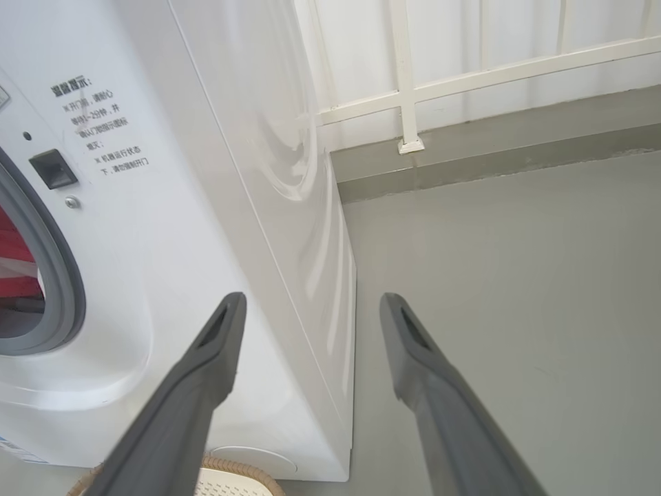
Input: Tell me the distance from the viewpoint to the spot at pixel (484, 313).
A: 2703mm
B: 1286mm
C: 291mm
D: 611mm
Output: D
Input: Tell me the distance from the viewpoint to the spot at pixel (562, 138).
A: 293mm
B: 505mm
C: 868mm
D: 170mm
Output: C
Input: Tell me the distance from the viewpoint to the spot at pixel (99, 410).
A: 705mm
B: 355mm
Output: B
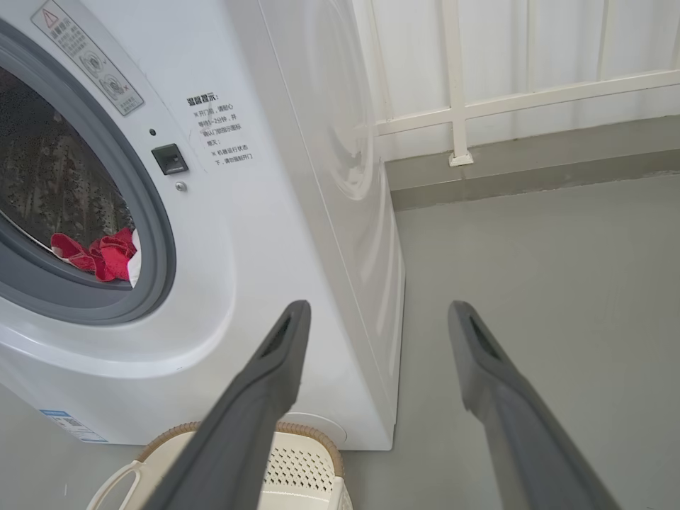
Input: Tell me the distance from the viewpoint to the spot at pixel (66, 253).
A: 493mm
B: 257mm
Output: A
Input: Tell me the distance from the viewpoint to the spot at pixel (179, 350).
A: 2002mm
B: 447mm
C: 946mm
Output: B
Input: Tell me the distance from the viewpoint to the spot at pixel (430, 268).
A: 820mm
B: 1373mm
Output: A
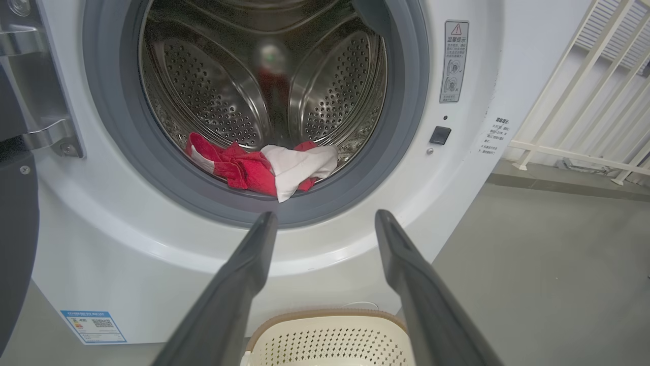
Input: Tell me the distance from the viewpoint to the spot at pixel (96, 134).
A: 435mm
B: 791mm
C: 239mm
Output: C
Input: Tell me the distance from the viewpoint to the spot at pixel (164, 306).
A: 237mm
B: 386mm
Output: B
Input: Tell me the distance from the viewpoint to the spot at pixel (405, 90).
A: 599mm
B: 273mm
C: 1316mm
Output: B
